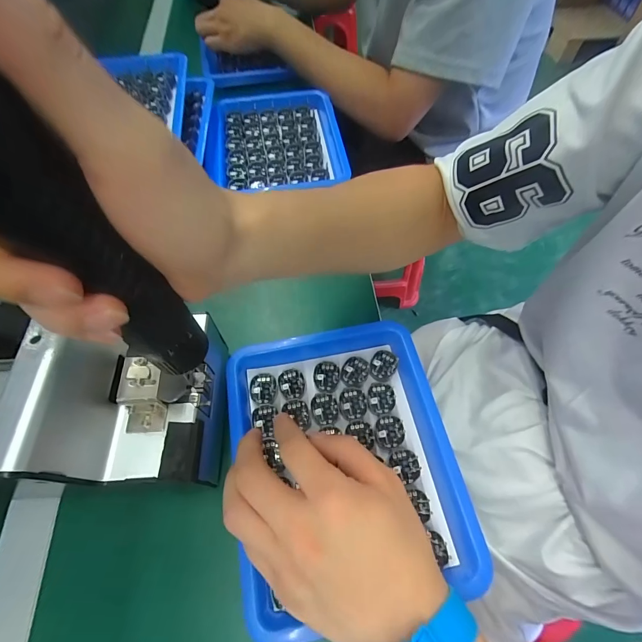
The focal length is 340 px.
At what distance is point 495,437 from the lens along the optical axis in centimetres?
35.0

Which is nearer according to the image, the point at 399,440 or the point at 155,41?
the point at 399,440

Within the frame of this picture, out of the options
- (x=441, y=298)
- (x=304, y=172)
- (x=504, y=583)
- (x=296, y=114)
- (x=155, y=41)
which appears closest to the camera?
(x=504, y=583)

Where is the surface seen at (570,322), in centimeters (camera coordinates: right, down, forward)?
(20.3, 0.2, 27.9)

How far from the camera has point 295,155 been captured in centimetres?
47.7

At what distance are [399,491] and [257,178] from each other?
40.7cm

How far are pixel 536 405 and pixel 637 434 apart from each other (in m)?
0.107

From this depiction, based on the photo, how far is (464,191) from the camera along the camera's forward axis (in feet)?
0.878

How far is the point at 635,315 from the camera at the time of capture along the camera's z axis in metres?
0.232

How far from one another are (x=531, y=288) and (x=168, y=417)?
1.312 metres

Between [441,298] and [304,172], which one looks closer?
[304,172]

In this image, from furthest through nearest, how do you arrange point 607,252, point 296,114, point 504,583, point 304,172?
point 296,114 > point 304,172 > point 504,583 > point 607,252

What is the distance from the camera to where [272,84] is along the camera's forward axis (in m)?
0.595

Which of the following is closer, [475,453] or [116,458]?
[116,458]

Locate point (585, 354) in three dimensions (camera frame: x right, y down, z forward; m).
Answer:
(0.211, 0.027, 0.274)

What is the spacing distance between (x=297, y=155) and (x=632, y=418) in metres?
0.457

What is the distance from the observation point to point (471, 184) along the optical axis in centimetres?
26.1

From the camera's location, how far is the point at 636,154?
0.197 meters

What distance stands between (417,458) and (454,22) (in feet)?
1.668

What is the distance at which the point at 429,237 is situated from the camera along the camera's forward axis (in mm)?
305

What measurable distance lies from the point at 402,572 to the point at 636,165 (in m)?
0.264

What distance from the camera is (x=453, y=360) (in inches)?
16.44

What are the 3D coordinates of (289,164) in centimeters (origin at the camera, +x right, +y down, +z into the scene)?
(-4.3, -21.5, 46.9)
